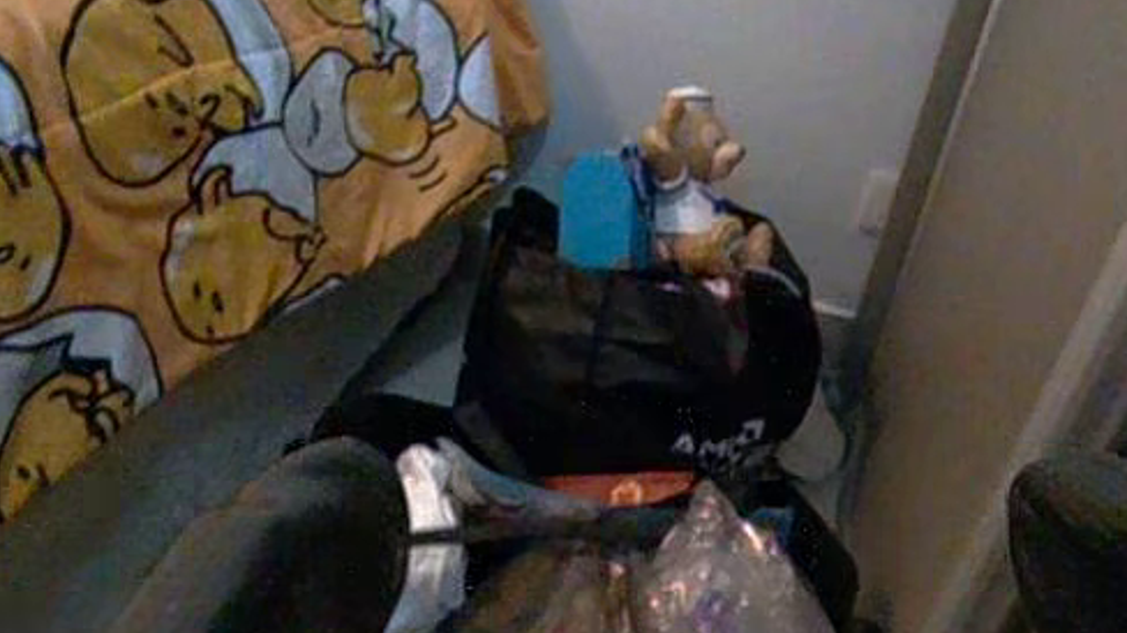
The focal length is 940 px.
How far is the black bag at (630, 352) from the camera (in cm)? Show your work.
True size ≈ 35.7 cm
Edges: (471, 320), (813, 389)
Apparent size = sqrt((813 - 471)^2 + (389 - 320)^2) = 349 px
Distance from the camera = focal length * true size / apparent size = 940 * 35.7 / 349 = 96.2 cm
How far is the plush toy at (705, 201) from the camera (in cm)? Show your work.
True size ≈ 19.8 cm
Edges: (677, 88), (724, 276)
Apparent size = sqrt((724 - 677)^2 + (276 - 88)^2) = 194 px
Distance from the camera = focal length * true size / apparent size = 940 * 19.8 / 194 = 95.9 cm
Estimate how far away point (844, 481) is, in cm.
116.7
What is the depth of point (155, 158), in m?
0.684
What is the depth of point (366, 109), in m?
0.898
